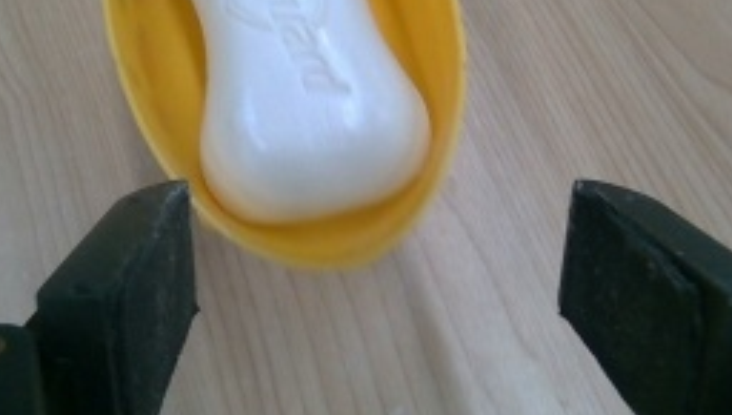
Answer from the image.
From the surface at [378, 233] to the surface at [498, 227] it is six centimetres.
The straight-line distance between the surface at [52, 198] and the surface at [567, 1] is seventeen centimetres.
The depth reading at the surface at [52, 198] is eighteen centimetres.
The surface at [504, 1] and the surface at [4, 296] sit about seventeen centimetres from each other.
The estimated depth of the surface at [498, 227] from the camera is eighteen centimetres.
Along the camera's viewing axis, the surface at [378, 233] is thirteen centimetres out.
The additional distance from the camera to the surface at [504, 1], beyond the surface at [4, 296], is three centimetres.
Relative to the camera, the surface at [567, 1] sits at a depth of twenty centimetres.
